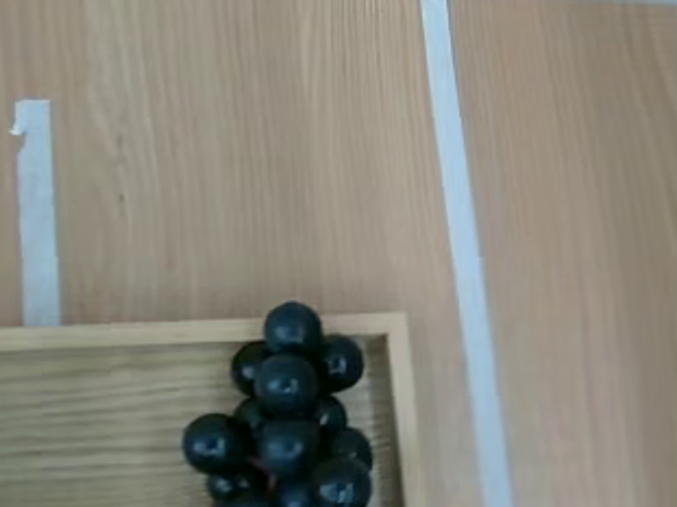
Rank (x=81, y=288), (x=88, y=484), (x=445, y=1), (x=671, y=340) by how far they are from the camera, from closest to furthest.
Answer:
(x=88, y=484) < (x=81, y=288) < (x=671, y=340) < (x=445, y=1)

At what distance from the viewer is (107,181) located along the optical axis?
34.6 centimetres

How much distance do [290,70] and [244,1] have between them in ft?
0.114

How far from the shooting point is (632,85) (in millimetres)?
396

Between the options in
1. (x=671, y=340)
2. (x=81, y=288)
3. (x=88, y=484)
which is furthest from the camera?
(x=671, y=340)

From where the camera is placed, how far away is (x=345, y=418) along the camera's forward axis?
300 mm

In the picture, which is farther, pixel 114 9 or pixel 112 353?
pixel 114 9

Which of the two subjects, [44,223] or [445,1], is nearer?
[44,223]

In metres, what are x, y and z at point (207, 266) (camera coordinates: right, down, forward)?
(-0.050, 0.006, 0.341)

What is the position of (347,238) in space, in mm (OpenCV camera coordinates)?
(4, -6, 353)

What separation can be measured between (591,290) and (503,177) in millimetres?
63

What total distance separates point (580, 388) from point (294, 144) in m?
0.157

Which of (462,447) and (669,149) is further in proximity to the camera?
(669,149)

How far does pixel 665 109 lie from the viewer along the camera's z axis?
0.395 m

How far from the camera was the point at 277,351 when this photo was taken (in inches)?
11.68

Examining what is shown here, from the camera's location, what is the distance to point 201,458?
0.280 metres

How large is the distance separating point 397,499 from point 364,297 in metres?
0.083

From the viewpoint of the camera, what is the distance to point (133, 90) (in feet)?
1.176

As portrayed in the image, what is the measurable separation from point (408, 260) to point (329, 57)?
93mm

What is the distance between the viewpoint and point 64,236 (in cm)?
33.7

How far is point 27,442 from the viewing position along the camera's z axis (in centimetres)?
30.5

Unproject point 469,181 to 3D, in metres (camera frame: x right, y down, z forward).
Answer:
(0.057, -0.031, 0.369)

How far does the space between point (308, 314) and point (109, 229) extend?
0.297 feet
